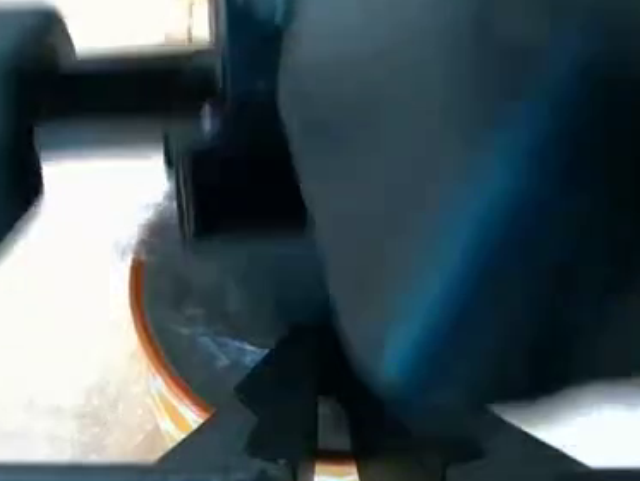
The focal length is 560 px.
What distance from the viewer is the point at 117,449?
184mm

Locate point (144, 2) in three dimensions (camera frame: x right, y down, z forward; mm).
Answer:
(-119, -161, 370)

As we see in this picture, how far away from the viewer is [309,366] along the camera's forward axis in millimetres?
84

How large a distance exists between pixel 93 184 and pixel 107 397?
11.1 cm

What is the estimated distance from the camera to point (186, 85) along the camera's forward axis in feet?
0.31

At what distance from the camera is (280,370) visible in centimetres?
8.1

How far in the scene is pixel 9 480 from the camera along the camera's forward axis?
32mm

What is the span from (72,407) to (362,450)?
142 millimetres

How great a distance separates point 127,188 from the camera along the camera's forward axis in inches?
10.38

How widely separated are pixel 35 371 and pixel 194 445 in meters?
0.17

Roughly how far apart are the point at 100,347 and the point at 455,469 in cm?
17.9

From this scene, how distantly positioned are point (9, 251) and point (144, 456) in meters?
0.11

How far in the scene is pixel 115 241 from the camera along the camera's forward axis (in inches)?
9.49

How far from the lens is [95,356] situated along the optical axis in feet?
0.67

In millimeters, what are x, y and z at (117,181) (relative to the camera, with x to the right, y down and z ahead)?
(-99, -29, 265)

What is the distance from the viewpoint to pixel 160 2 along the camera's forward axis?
14.65 inches

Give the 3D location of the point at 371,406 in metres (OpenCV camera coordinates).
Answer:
(0.007, 0.024, 0.082)
